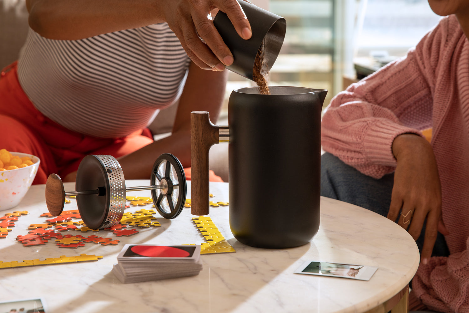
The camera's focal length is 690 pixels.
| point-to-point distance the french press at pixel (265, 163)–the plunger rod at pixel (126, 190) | 0.19m |
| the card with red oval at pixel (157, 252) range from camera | 0.71m |
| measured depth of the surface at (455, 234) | 1.09m |
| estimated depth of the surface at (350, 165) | 1.10m |
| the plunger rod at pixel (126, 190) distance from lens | 0.83m |
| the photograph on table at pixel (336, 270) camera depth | 0.71m |
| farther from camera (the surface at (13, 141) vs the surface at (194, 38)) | the surface at (13, 141) |
